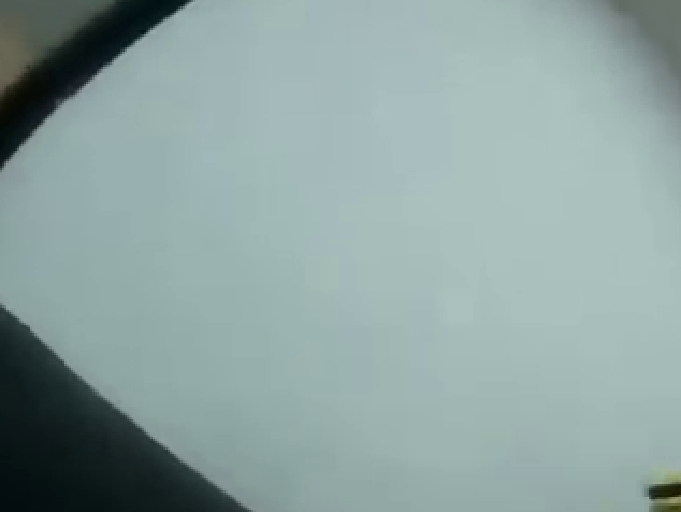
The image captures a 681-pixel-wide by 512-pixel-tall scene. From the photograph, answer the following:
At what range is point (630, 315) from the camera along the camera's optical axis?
810 millimetres

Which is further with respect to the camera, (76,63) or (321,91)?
(321,91)

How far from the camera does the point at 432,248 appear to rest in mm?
678

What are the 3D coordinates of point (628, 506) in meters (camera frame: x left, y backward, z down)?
(-0.654, -0.740, 0.501)

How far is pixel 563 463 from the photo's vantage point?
69.4cm

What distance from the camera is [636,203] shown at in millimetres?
882

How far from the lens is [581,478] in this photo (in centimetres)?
70.2

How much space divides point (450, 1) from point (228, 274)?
0.71m

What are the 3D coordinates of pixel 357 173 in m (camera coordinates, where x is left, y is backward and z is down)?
(-0.026, -0.662, -0.122)

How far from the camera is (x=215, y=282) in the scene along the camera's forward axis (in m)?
0.57

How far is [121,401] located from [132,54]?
0.50 meters

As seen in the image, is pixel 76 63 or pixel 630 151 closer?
pixel 76 63

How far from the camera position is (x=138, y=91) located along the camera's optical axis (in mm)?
585

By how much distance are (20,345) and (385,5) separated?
0.79 metres

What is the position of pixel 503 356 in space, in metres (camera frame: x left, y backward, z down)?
(-0.264, -0.685, 0.150)

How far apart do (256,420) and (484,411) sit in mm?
355

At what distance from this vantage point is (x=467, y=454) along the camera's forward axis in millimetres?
635

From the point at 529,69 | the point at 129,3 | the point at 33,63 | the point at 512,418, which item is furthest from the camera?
the point at 529,69

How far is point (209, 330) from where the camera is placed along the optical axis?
1.823ft

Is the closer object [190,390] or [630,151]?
[190,390]

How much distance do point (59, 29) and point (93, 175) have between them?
0.22m

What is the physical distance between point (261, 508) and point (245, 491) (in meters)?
0.03

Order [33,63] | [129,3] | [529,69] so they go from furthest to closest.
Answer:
[529,69], [129,3], [33,63]
